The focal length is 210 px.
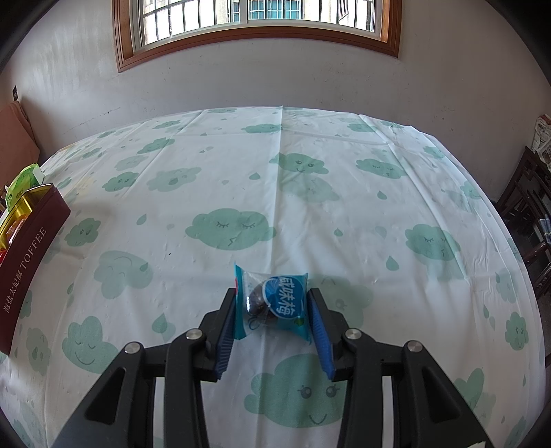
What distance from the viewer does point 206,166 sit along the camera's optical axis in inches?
9.12

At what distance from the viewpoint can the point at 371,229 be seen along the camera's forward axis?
166 mm

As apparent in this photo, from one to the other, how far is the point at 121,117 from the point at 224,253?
4.845 ft

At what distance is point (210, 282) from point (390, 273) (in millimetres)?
130

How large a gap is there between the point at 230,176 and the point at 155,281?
13.3 cm

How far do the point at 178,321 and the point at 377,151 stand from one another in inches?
12.52

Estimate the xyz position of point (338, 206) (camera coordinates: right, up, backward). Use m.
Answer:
(0.061, 0.029, -0.185)

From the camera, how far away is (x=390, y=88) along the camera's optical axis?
76.1 centimetres

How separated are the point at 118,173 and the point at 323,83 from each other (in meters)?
1.005

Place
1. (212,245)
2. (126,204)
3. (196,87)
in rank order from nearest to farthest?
1. (212,245)
2. (126,204)
3. (196,87)

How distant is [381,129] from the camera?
0.337m

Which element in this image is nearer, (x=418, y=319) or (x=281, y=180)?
(x=418, y=319)

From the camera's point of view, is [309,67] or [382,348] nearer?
[382,348]

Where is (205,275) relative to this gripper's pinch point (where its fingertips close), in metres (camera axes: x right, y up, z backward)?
(-0.047, 0.011, -0.011)

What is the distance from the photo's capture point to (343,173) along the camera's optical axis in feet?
0.724

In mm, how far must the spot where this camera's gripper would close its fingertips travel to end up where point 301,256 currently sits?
38

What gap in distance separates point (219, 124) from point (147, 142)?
0.137 metres

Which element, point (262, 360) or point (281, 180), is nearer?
point (262, 360)

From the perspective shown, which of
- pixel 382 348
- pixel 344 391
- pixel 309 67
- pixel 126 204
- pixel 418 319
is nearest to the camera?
pixel 382 348

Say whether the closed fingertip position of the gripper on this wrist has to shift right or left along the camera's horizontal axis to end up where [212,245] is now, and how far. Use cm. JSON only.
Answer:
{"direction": "left", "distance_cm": 4.6}

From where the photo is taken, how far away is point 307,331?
0.106 m

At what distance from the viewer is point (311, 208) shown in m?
0.182

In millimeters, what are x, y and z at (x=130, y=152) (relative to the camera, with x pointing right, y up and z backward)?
(-246, 149, -287)

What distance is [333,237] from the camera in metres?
0.161

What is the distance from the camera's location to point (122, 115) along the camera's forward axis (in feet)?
3.099

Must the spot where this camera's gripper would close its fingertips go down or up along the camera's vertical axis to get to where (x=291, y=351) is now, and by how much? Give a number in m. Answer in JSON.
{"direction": "down", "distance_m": 0.028}

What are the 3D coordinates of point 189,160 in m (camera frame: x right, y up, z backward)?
(-0.106, 0.101, -0.246)
